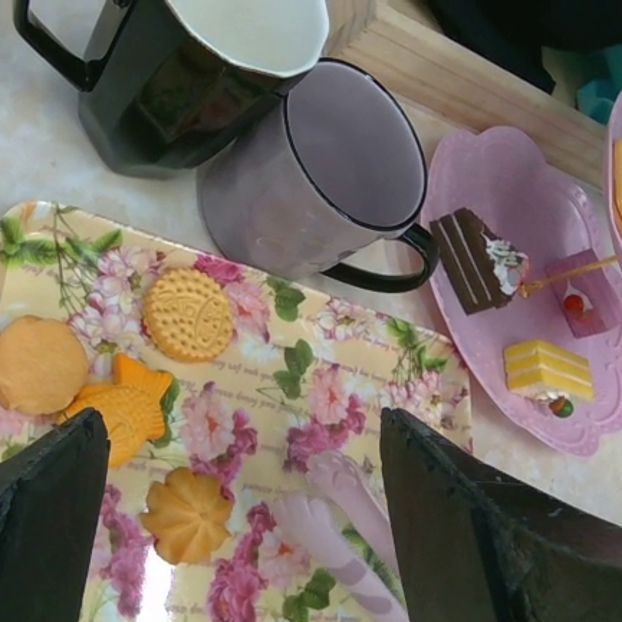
> Suppose a fan blew on the orange fish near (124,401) from the side that faces away from the centre of the picture. Which way would it get pushed, right or left? Return JSON.
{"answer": "right"}
> If the orange fish were knocked straight sideways toward the farther of the photo's left and right edges, which edge would it head for, right or left? Return JSON.
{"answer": "right"}
